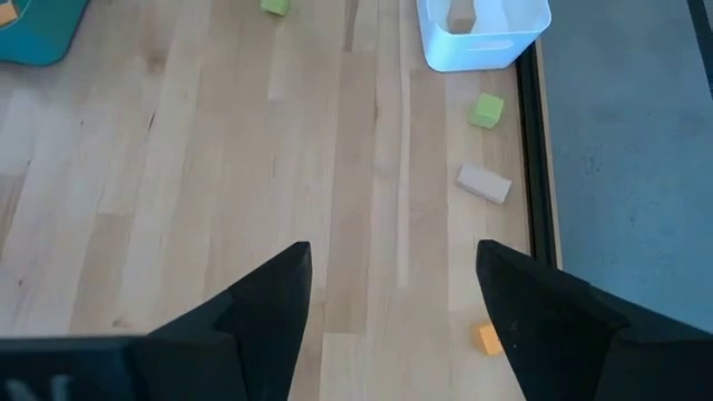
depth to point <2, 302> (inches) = 15.7
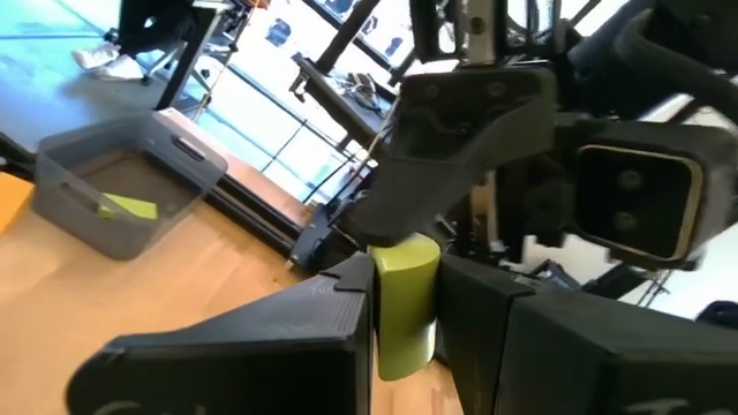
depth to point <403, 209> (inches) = 4.7
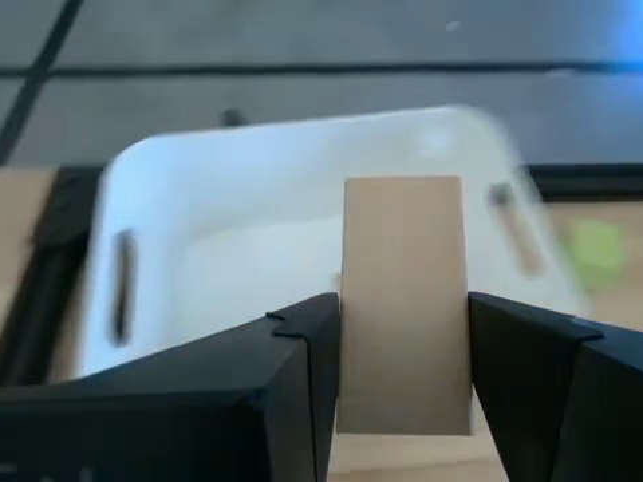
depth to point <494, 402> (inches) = 3.5
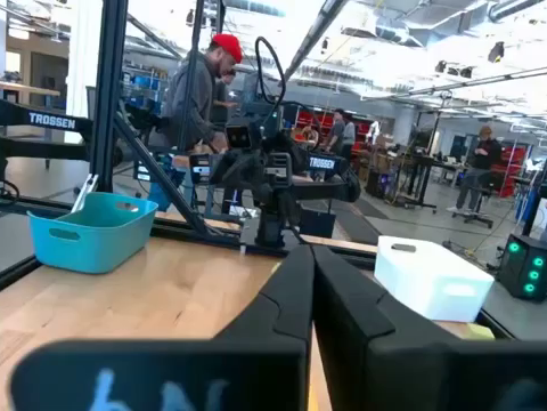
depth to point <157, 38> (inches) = 174.5
